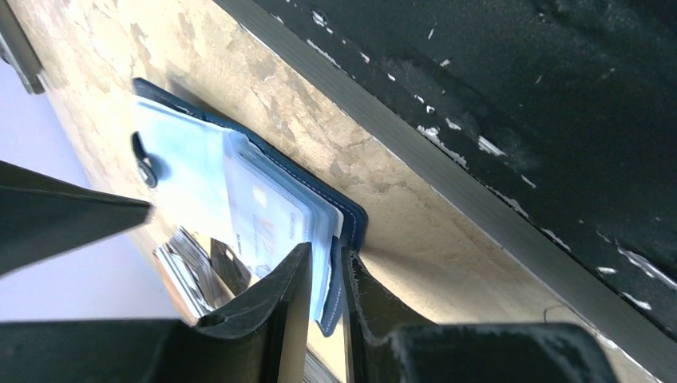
Does aligning the hand with the card holder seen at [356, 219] involve moving right? Yes or no?
Answer:
yes
Work out how far the card holder is from the camera's viewpoint. Use cm.
Answer:
13.7 centimeters
